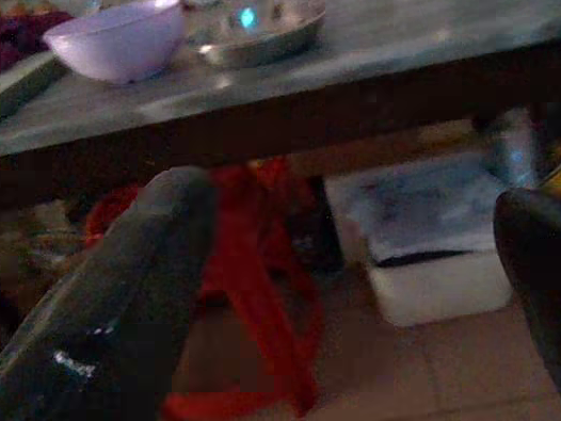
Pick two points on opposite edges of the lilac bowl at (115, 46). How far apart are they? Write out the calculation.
True size ≈ 13.0 cm
Endpoints: (62, 61), (184, 28)
Apparent size = √((184 − 62)² + (61 − 28)²) = 126 px
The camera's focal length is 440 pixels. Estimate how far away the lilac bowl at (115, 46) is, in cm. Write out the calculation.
Depth = focal length × true size / apparent size = 440 × 13.0 / 126 = 45.4 cm
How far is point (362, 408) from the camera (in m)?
0.877
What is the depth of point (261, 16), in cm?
53.9
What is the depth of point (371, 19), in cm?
53.0
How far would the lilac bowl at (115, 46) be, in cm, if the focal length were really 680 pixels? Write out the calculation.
Depth = focal length × true size / apparent size = 680 × 13.0 / 126 = 70.2 cm
